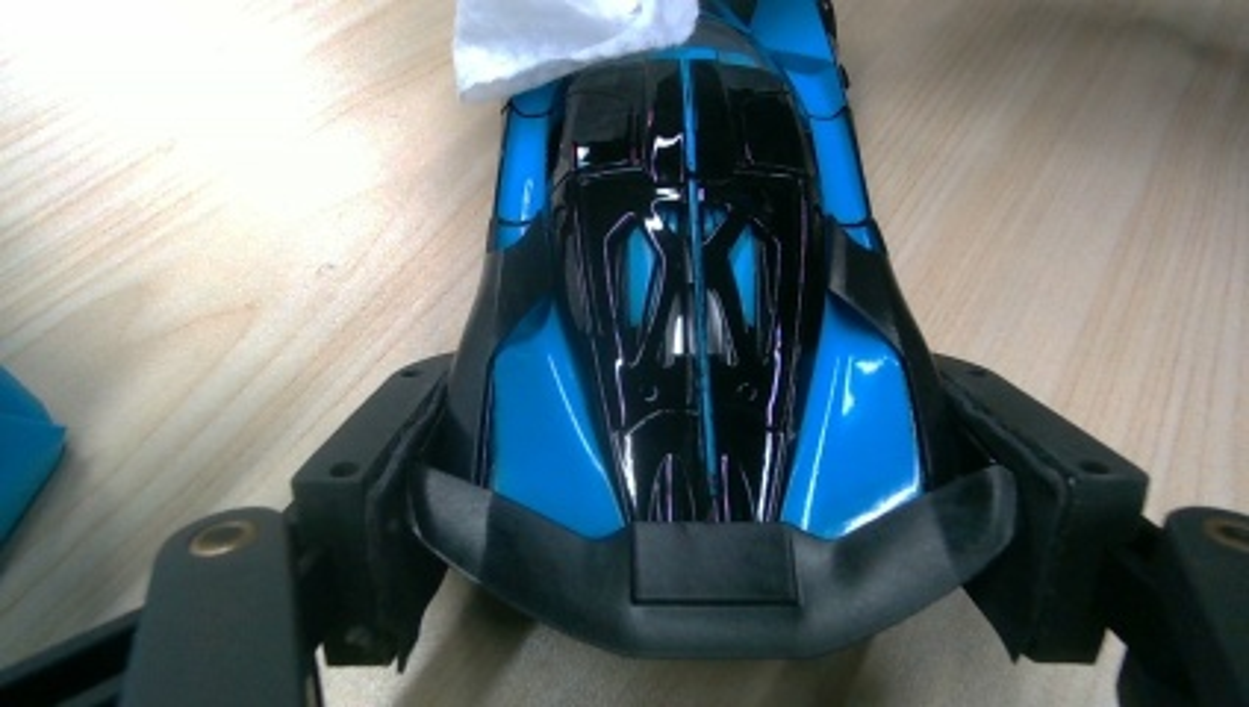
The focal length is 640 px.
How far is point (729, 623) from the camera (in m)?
0.07
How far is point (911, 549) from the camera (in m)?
0.06
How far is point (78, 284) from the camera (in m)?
0.12
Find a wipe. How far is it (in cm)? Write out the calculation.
Location: (525, 39)
Endpoints: (455, 50), (652, 50)
Apparent size = 652 - 455 = 197 px
True size ≈ 3.2 cm
Depth = focal length · true size / apparent size = 640 · 3.2 / 197 = 10.4 cm
